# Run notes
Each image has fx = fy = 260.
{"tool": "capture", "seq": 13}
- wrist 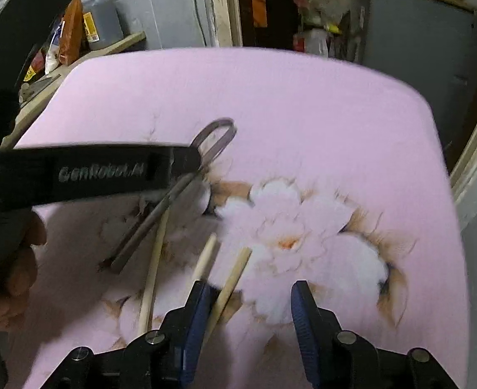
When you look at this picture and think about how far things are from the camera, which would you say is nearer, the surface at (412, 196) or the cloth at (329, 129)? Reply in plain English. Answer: Out of the surface at (412, 196) and the cloth at (329, 129), closest to the camera is the surface at (412, 196).
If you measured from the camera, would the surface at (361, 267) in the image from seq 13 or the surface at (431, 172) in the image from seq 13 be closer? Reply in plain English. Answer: In the comparison between the surface at (361, 267) in the image from seq 13 and the surface at (431, 172) in the image from seq 13, the closer to the camera is the surface at (361, 267) in the image from seq 13.
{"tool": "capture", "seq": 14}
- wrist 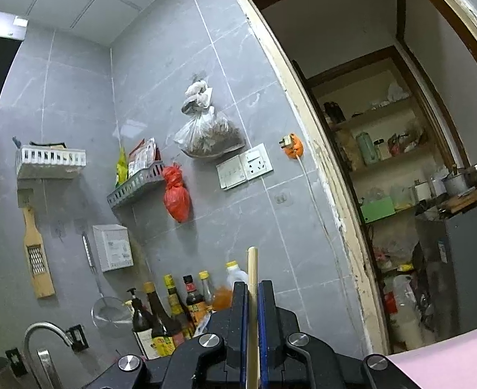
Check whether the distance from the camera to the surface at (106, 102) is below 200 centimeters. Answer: yep
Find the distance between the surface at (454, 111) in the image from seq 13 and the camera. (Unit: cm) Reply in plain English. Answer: Seen from the camera, the surface at (454, 111) in the image from seq 13 lies at a depth of 71.1 centimeters.
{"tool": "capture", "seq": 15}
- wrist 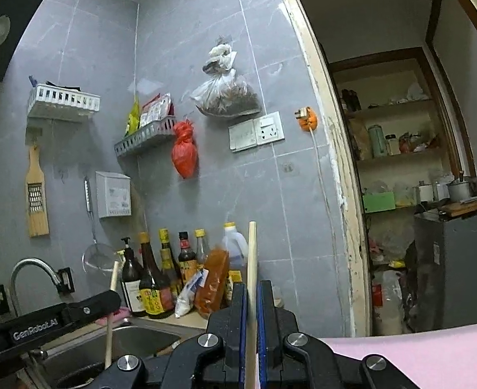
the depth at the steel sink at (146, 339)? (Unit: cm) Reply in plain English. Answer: The distance between the lens and the steel sink at (146, 339) is 61.5 centimeters.
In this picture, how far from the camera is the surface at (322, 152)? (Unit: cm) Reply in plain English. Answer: The distance between the lens and the surface at (322, 152) is 67.4 centimeters.
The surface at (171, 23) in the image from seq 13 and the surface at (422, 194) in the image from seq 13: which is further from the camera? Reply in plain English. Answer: Checking the surface at (171, 23) in the image from seq 13 against the surface at (422, 194) in the image from seq 13, the farther from the camera turns out to be the surface at (171, 23) in the image from seq 13.
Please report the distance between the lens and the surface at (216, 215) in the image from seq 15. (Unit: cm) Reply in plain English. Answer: Looking through the camera, the surface at (216, 215) in the image from seq 15 is about 83.2 centimeters away.
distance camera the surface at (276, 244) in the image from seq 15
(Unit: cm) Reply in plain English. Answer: The distance from the camera to the surface at (276, 244) in the image from seq 15 is 73.2 centimeters.
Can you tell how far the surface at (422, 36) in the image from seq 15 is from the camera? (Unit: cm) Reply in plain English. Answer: From where the picture was taken, the surface at (422, 36) in the image from seq 15 is about 132.0 centimeters away.
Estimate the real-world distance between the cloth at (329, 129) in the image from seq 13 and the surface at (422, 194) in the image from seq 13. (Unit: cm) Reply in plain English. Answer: The distance separating the cloth at (329, 129) in the image from seq 13 and the surface at (422, 194) in the image from seq 13 is roughly 8.5 centimeters.
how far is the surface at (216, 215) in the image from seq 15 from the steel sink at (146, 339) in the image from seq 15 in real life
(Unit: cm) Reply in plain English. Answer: The Euclidean distance from the steel sink at (146, 339) in the image from seq 15 to the surface at (216, 215) in the image from seq 15 measures 44.6 centimeters.
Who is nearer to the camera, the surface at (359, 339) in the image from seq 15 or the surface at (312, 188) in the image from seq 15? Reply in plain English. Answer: In the depth comparison of the surface at (359, 339) in the image from seq 15 and the surface at (312, 188) in the image from seq 15, the closer one is the surface at (359, 339) in the image from seq 15.
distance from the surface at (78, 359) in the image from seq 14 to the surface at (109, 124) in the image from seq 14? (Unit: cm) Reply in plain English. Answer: The segment joining the surface at (78, 359) in the image from seq 14 and the surface at (109, 124) in the image from seq 14 has a length of 97.9 centimeters.
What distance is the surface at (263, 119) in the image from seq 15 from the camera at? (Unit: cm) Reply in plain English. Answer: The range from the camera to the surface at (263, 119) in the image from seq 15 is 74.5 centimeters.
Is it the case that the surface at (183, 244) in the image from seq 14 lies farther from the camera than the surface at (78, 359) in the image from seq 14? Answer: yep
